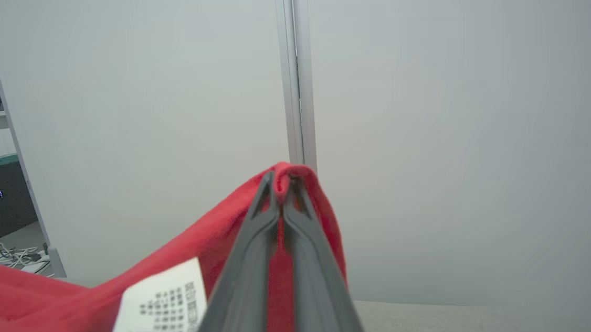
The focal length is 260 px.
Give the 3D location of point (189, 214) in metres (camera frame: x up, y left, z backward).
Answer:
(-0.149, 0.325, -0.775)

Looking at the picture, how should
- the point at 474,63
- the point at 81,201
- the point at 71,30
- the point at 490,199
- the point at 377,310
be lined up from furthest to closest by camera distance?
the point at 81,201 → the point at 71,30 → the point at 490,199 → the point at 474,63 → the point at 377,310

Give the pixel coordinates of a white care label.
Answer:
[159,307]

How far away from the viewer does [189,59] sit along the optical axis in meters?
0.659

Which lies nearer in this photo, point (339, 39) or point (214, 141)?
point (339, 39)

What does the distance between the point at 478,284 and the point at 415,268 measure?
0.153 meters

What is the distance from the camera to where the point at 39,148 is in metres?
0.835

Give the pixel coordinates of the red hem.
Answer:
[285, 175]

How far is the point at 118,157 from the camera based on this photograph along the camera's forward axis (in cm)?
77.4

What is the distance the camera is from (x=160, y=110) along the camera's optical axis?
0.709m

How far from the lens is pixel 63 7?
687 mm

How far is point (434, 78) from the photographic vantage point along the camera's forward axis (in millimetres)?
561

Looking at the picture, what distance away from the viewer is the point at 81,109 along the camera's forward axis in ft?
2.487

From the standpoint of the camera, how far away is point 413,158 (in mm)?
612

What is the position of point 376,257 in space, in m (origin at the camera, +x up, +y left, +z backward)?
(-0.245, -0.215, -0.693)

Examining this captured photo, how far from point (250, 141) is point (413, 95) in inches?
16.03

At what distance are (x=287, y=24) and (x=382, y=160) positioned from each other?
391mm

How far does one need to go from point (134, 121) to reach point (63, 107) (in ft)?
0.898

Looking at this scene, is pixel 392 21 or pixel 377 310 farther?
pixel 392 21
